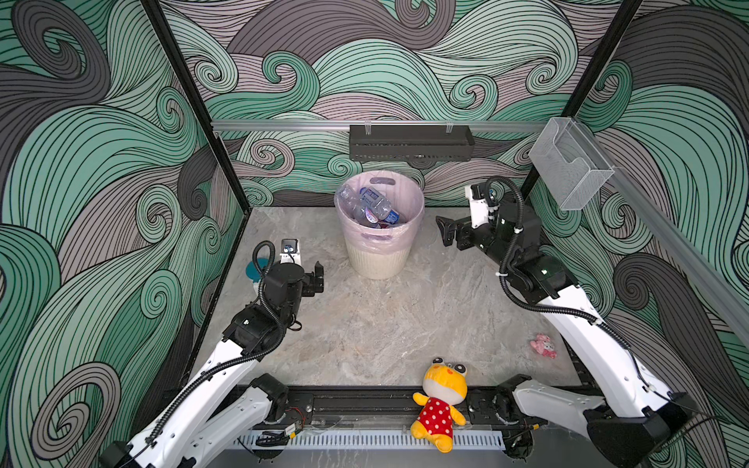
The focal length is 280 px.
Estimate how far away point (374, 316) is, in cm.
92.3
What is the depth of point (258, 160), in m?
1.100
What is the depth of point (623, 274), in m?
0.760
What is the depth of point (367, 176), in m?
0.934
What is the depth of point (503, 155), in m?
1.086
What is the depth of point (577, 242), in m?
0.924
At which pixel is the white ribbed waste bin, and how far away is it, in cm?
(367, 263), 92.6 cm
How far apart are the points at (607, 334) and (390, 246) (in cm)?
48.6
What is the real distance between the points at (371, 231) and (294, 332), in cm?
41.7
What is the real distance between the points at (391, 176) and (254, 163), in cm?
55.6
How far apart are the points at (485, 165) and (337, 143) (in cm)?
58.3
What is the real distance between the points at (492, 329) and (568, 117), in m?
0.721
